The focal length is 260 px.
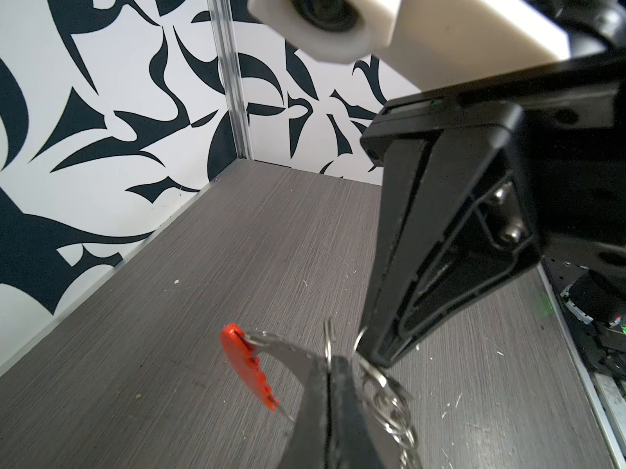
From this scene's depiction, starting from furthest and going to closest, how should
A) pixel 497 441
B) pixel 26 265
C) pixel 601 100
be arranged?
1. pixel 26 265
2. pixel 497 441
3. pixel 601 100

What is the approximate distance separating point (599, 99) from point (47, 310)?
23.76 inches

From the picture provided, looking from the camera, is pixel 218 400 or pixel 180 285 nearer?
pixel 218 400

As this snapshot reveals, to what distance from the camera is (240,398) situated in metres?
0.33

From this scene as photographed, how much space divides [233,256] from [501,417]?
44.3 centimetres

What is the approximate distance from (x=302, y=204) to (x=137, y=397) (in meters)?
0.41

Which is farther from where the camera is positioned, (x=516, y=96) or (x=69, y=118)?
(x=69, y=118)

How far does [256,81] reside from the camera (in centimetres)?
66.5

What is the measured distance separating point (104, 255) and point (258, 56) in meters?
0.51

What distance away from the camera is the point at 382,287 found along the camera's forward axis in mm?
95

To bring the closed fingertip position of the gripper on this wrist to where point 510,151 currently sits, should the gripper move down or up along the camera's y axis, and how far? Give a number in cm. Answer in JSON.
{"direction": "up", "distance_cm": 7.1}

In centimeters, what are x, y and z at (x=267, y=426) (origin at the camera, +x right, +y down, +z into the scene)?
(-5.0, 20.2, 30.7)

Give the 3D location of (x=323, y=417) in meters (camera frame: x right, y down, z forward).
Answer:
(0.003, 0.044, 0.069)

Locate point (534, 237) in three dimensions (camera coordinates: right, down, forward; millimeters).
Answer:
(84, 1, 95)

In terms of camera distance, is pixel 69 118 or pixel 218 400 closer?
pixel 218 400

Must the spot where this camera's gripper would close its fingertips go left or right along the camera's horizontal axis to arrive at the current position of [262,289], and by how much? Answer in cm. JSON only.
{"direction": "left", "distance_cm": 8.6}

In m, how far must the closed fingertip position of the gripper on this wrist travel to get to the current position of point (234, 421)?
0.28

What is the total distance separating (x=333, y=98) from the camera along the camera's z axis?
62.9cm

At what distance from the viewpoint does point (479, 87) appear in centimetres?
8.7

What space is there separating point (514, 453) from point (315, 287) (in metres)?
0.30

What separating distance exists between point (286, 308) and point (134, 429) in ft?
0.69

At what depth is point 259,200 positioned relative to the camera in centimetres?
61.3

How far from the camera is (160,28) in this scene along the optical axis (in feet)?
1.59

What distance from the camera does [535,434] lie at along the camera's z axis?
0.969 ft

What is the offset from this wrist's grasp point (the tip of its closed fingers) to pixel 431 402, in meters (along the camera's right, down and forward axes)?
(0.142, 0.145, 0.225)

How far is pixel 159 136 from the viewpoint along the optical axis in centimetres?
53.4

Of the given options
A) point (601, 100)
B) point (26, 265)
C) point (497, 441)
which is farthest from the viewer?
point (26, 265)
